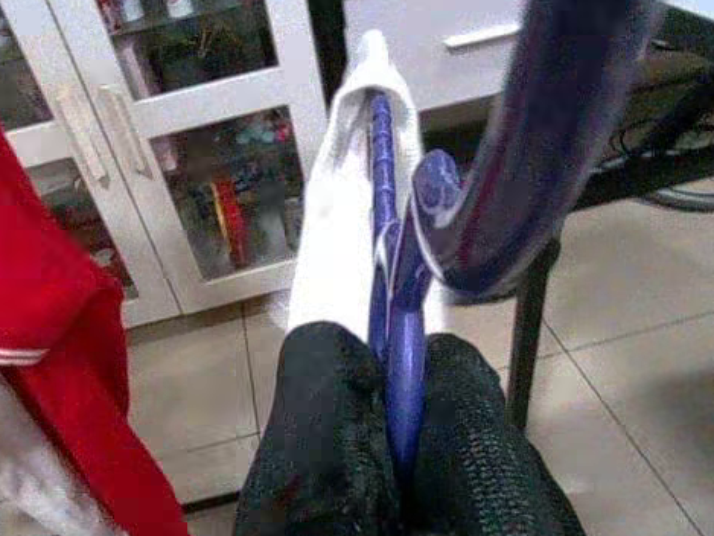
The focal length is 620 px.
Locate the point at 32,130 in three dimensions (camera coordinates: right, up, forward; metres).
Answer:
(-0.492, 0.208, 0.917)

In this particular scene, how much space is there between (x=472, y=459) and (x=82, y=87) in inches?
38.08

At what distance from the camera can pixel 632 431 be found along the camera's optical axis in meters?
0.893

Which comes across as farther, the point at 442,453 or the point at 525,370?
the point at 525,370

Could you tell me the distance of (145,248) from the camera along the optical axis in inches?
41.42

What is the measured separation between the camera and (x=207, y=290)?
1.128m

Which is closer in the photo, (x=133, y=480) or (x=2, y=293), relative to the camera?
(x=2, y=293)

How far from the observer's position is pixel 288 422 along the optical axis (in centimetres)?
6.7

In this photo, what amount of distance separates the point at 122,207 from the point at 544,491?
1.031m

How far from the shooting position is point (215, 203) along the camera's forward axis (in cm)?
104.7

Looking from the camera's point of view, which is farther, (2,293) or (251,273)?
(251,273)

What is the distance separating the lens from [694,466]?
2.761ft

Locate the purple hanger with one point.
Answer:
(535, 107)

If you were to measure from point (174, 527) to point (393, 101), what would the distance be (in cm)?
56.9

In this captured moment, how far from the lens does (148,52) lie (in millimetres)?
900

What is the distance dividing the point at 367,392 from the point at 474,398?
0.013 metres

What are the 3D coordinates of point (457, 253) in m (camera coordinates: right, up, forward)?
(0.010, 0.001, 0.062)

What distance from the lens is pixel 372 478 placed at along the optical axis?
5.9cm
